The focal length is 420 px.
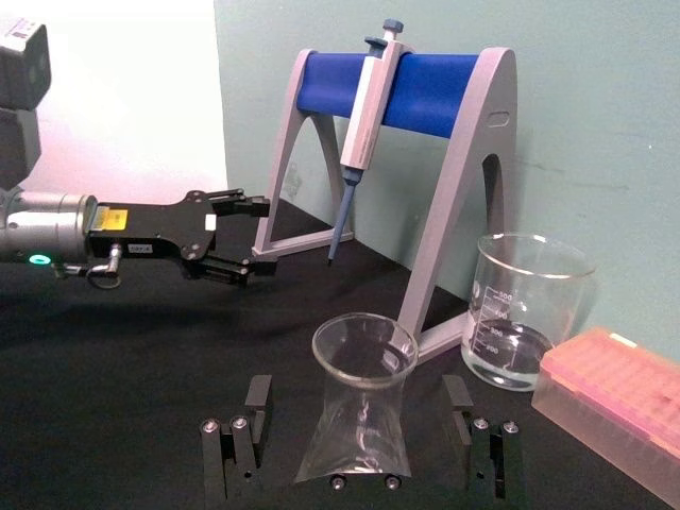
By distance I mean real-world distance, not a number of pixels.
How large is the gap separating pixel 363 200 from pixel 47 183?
0.729 meters

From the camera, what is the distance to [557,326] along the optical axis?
34.3 centimetres

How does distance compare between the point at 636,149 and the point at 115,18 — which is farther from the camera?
the point at 115,18

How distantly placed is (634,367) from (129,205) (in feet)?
1.414

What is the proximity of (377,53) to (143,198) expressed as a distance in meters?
0.822

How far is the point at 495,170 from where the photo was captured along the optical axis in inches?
14.58

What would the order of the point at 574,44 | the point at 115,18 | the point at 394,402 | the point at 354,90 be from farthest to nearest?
1. the point at 115,18
2. the point at 354,90
3. the point at 574,44
4. the point at 394,402

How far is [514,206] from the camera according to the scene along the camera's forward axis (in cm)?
43.4

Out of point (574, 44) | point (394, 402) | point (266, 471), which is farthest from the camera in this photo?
point (574, 44)

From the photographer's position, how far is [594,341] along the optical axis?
351mm

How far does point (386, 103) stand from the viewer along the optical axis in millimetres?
400

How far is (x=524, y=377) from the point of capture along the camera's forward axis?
1.179 feet

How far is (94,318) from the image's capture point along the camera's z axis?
0.440 m

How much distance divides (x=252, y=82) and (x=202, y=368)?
2.248 feet

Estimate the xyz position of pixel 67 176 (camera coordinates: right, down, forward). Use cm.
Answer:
(-60.0, -17.4, 92.2)

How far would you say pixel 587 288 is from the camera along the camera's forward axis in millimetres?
390

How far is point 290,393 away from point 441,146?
33.2 centimetres

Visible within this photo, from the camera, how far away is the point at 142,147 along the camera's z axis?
978 millimetres

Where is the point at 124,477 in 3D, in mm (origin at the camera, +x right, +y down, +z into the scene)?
(-141, 148, 275)

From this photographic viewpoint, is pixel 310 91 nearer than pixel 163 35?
Yes

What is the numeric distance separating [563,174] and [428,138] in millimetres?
175

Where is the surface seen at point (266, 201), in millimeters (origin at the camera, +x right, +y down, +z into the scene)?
(-69, -52, 406)
